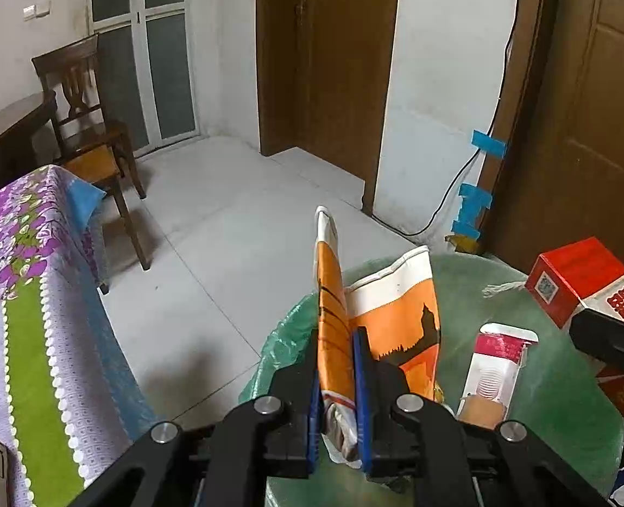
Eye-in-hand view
pixel [186, 140] distance from viewpoint:
85 inches
depth reading for the green plastic-lined bin seen at [543, 407]:
8 inches
nearer to lens (pixel [105, 290] / pixel [353, 490]):
Pixel [353, 490]
farther target (pixel [349, 202], pixel [546, 33]):
Pixel [349, 202]
depth at pixel [212, 43]:
71 inches
camera depth of pixel [453, 140]:
39 inches
